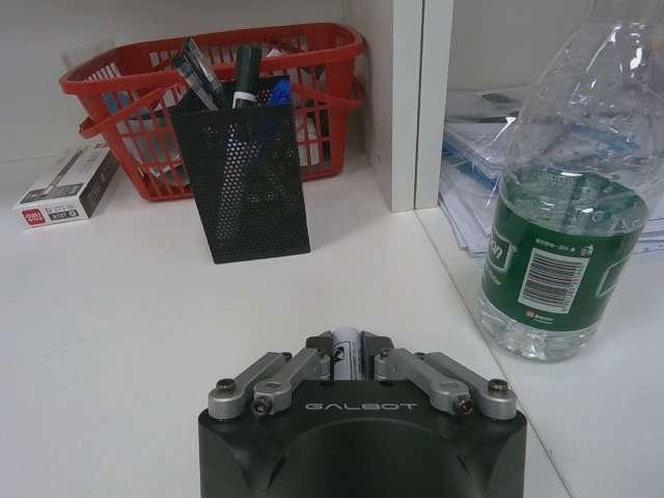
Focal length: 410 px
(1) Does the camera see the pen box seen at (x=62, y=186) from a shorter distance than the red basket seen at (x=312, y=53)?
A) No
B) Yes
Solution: A) No
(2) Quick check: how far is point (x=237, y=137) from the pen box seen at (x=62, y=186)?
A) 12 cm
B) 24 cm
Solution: B) 24 cm
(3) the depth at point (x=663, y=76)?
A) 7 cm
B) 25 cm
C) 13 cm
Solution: C) 13 cm
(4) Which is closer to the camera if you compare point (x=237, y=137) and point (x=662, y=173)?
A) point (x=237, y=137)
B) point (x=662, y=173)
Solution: B) point (x=662, y=173)
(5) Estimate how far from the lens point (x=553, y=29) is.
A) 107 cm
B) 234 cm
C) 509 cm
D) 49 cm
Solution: D) 49 cm
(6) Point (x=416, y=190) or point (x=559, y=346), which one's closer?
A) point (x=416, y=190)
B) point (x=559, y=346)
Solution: B) point (x=559, y=346)
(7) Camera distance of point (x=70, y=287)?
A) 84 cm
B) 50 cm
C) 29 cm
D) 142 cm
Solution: C) 29 cm
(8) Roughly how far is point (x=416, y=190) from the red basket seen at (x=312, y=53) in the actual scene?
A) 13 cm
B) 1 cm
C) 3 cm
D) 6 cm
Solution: A) 13 cm
